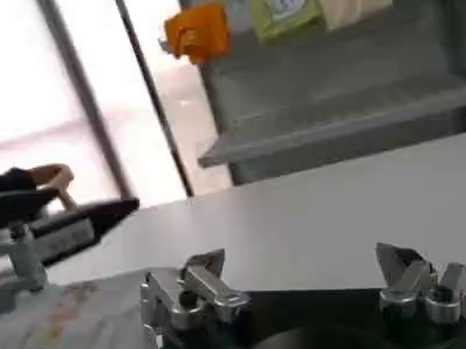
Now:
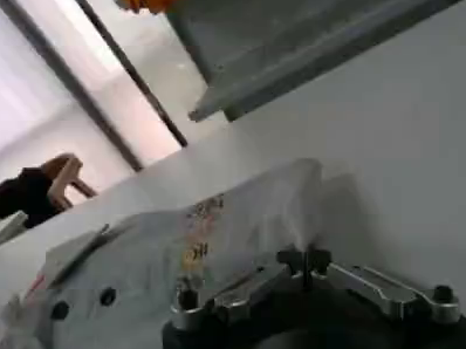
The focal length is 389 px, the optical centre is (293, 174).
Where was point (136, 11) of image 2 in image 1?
[177, 56]
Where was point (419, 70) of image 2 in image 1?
[431, 184]
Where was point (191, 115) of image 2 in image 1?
[199, 161]
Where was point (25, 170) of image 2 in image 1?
[12, 169]
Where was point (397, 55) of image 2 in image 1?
[412, 164]
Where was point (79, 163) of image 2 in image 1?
[70, 176]
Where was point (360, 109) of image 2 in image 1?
[375, 204]
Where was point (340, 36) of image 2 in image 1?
[353, 125]
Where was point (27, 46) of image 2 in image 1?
[57, 56]
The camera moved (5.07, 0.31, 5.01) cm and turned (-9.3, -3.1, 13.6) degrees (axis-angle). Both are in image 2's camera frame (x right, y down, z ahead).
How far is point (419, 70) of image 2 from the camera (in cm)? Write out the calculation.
In image 1: (431, 184)
Lens distortion: small
Without the rotation = (431, 184) rotated by (9.3, 3.1, -13.6) degrees = (448, 84)
Parallax in x = 448 - 419 = 29 px
Pixels from centre = 448 - 293 = 155 px
Depth = (focal length * move right - pixels from centre * move ahead) / parallax = (389 * 5.07 - 155 * 5.01) / 29 = (1972.23 - 776.55) / 29 = 1195.68 / 29 = 41.2 cm
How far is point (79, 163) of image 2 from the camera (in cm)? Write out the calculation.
In image 1: (70, 176)
Lens distortion: small
Without the rotation = (70, 176) rotated by (9.3, 3.1, -13.6) degrees = (96, 163)
Parallax in x = 96 - 79 = 17 px
Pixels from centre = 96 - 293 = -197 px
Depth = (focal length * move right - pixels from centre * move ahead) / parallax = (389 * 5.07 - (-197) * 5.01) / 17 = (1972.23 - (-986.97)) / 17 = 2959.2 / 17 = 174.1 cm
